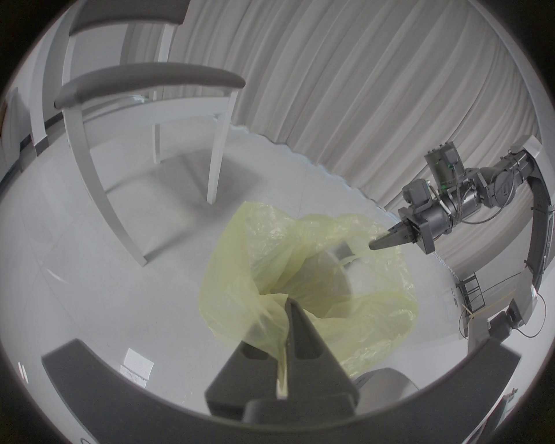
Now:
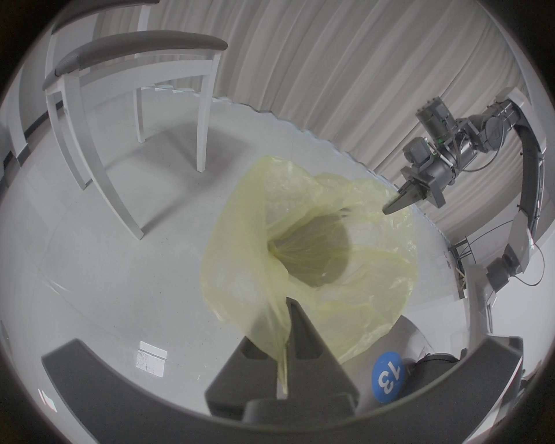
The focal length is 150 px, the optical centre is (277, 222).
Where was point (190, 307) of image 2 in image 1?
[184, 341]
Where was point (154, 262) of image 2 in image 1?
[154, 292]
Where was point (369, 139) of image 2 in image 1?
[381, 176]
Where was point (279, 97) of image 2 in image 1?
[295, 131]
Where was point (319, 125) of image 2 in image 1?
[333, 160]
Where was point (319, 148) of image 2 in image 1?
[330, 183]
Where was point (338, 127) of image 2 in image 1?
[351, 163]
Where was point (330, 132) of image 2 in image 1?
[343, 167]
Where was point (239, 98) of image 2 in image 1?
[257, 128]
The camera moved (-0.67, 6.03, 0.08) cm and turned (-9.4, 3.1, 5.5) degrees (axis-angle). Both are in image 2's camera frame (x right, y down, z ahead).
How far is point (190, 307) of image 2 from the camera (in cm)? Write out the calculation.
Match in image 1: (184, 341)
Lens distortion: too large to triangulate
Estimated depth ≈ 30.9 cm
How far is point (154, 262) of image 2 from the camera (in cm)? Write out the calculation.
Match in image 1: (154, 292)
Lens distortion: too large to triangulate
Estimated depth ≈ 32.3 cm
